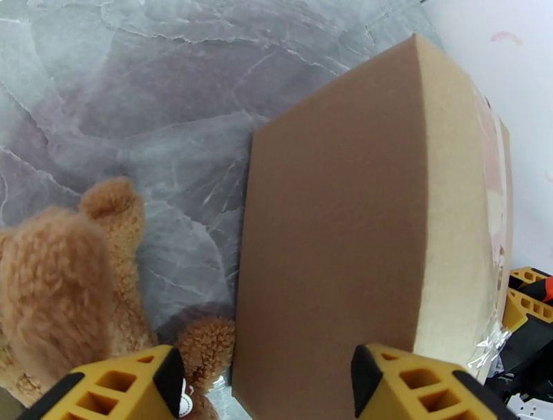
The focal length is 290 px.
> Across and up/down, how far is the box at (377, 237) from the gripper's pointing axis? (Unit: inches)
1.6 to the right, 1.1 up
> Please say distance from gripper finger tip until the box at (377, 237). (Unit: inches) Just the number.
2.3
